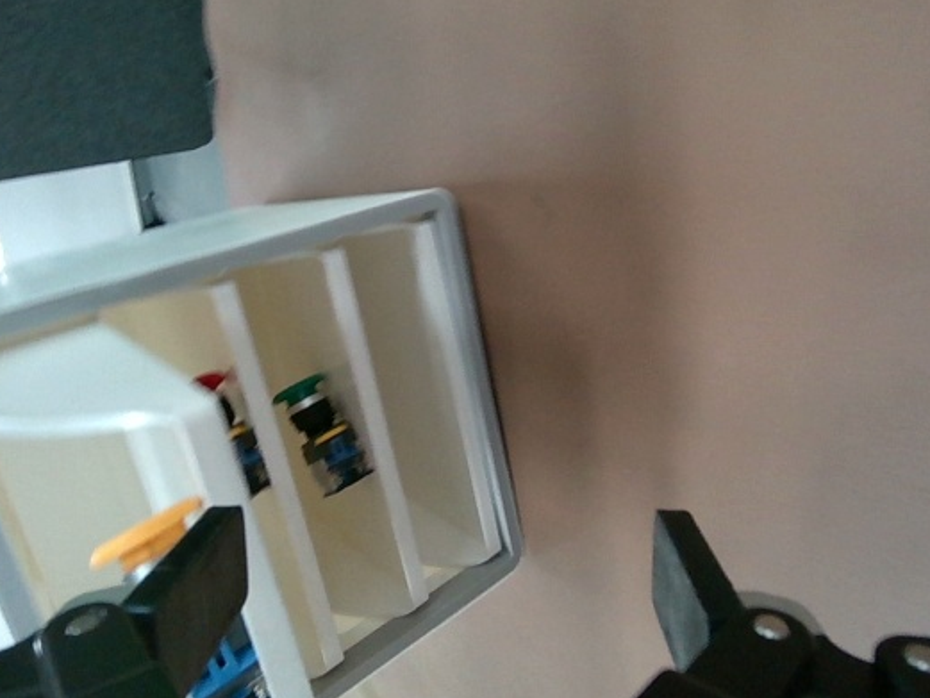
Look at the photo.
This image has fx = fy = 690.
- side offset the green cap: left 4.7 in
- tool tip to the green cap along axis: 11.9 in
